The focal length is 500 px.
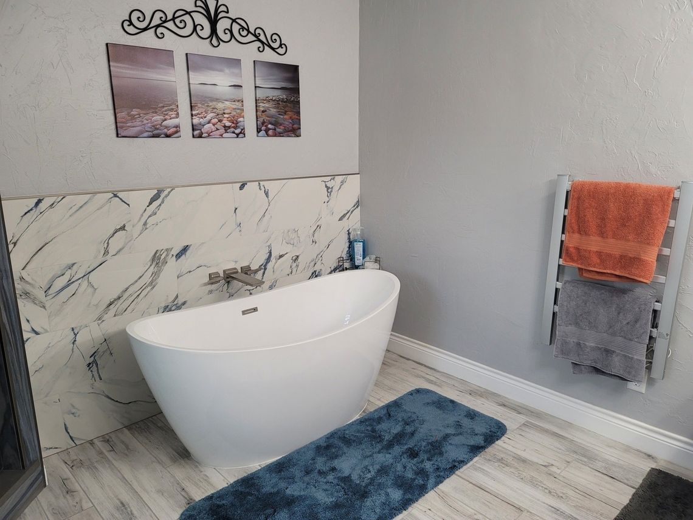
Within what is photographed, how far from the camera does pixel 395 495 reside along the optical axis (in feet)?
6.58

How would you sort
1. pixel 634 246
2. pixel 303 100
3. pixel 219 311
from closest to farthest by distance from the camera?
pixel 634 246
pixel 219 311
pixel 303 100

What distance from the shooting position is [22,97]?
6.64 ft

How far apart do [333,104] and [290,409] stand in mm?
1895

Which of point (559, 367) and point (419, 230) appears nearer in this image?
point (559, 367)

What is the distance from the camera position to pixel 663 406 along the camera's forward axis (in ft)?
7.25

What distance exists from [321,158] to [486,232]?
3.66ft

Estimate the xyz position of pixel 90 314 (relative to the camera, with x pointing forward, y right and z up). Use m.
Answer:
(2.32, -1.18, -0.25)

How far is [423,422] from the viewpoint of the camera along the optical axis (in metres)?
2.50

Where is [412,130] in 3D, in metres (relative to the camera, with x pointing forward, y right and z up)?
(2.96, 0.39, 0.77)

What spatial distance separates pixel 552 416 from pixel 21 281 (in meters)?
2.57

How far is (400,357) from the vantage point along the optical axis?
3.30 m

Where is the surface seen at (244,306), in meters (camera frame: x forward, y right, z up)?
(2.63, -0.54, -0.24)

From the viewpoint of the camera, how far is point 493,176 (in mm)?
2627

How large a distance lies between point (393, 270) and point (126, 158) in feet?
5.65

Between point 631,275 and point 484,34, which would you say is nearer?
point 631,275

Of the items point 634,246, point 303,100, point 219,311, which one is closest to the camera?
point 634,246

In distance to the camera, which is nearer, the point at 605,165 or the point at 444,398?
the point at 605,165

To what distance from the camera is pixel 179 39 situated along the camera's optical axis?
95.0 inches

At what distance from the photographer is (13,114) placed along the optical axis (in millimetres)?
2014

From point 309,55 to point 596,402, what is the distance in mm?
2432

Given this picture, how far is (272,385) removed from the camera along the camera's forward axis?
2.04 m

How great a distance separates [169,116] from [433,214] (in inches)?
60.4
